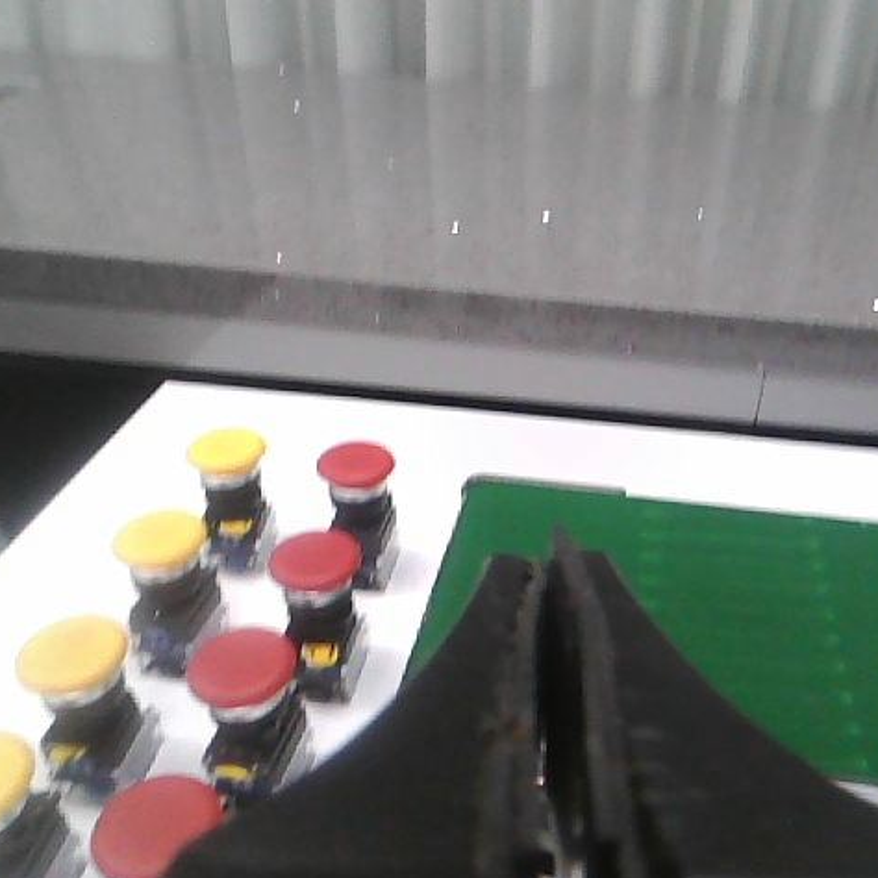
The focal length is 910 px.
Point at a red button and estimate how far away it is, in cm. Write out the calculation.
Pixel: (239, 667)
Edges: (188, 668), (295, 668)
Size in pixels = 295 − 188 = 107 px
Real size ≈ 3.9 cm
Distance from the camera = focal length × real size / size in pixels = 910 × 3.9 / 107 = 33.2 cm
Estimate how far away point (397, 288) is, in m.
0.58
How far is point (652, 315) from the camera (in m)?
0.57
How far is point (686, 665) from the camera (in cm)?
8.9
